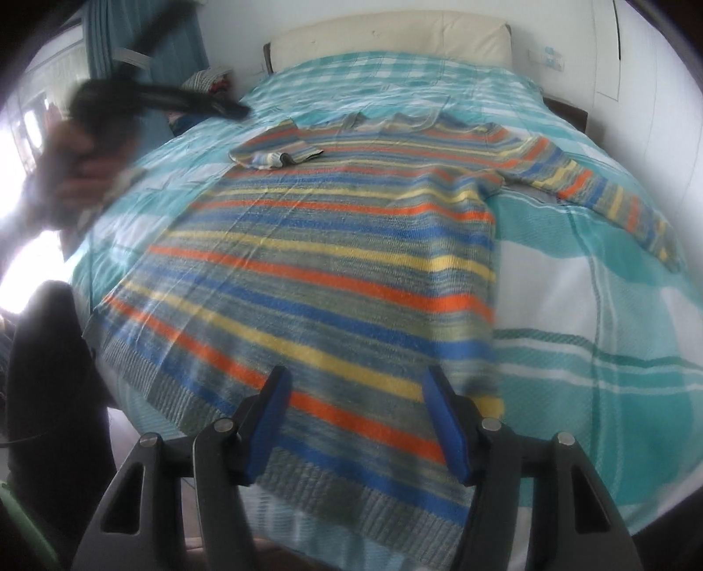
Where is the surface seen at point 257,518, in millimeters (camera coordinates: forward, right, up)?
(101, -52, -115)

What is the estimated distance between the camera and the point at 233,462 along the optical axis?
60 millimetres

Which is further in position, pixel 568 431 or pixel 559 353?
pixel 559 353

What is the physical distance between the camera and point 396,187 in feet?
0.753

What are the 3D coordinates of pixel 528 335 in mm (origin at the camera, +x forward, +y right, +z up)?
(128, 96, -19)

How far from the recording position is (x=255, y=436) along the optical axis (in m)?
0.071

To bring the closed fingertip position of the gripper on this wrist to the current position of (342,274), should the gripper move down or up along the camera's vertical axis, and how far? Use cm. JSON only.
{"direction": "up", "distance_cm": 5.3}

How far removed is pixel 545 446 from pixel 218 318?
7.50 inches

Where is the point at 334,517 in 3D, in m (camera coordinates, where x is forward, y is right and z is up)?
(0.096, -0.010, -0.101)

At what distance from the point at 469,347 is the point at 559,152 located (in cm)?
33.2

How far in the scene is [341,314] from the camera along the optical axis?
0.156 m

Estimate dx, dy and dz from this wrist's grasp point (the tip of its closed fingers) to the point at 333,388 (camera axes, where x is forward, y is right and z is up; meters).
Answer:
(0.004, -0.013, -0.008)

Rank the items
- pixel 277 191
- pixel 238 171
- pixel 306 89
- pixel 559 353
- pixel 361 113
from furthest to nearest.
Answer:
pixel 306 89 → pixel 361 113 → pixel 238 171 → pixel 277 191 → pixel 559 353

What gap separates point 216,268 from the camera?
0.648 ft

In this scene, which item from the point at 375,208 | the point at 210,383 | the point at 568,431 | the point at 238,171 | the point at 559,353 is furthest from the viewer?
the point at 238,171

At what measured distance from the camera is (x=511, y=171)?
0.241 metres

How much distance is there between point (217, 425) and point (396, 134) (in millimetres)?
401

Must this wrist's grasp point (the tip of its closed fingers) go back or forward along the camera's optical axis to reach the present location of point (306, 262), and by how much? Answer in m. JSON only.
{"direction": "forward", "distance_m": 0.054}

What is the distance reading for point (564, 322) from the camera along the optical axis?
4.95 inches

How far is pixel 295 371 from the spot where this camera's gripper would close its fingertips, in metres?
0.036

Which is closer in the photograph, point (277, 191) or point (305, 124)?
point (277, 191)

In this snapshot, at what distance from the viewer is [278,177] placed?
295mm

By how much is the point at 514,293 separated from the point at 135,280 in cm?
33.9

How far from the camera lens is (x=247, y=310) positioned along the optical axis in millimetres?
168

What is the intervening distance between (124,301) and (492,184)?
377 millimetres

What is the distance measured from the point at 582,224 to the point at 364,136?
0.314 meters

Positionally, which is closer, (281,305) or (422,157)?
(281,305)
